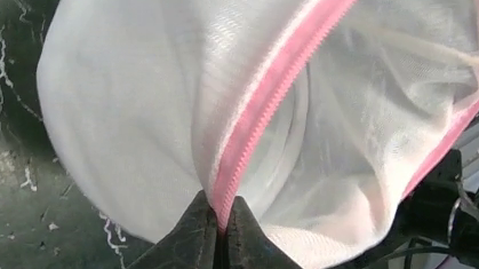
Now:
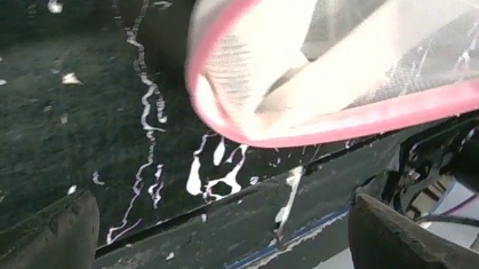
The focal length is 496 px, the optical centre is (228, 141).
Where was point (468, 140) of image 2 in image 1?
[412, 199]
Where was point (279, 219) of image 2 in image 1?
out of view
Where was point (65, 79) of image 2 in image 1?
[50, 227]
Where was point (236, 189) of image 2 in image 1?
out of view
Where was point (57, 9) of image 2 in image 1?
[35, 189]
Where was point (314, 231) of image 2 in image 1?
out of view
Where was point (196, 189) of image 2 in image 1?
out of view
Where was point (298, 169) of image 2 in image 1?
hidden
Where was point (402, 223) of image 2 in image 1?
on the gripper
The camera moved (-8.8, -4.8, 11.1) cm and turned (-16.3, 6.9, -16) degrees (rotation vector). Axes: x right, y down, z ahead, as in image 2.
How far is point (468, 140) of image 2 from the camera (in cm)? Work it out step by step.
In image 1: (412, 199)
Lens distortion: small
With the camera's turn undone = (412, 199) rotated by (16.3, -6.9, 16) degrees = (344, 98)
Shift in x = 344 - 468 = -124 px
Pixels from centre = 344 - 228 = 116 px
Depth = (focal length · move right - pixels from centre · move ahead) / shift = (496 · (-8.8) - 116 · 11.1) / (-124) = (-4364.8 - 1287.6) / (-124) = -5652.4 / (-124) = 45.6 cm
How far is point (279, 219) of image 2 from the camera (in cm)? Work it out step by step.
In image 1: out of view, so can't triangulate
Depth by eye ≈ 34.5 cm
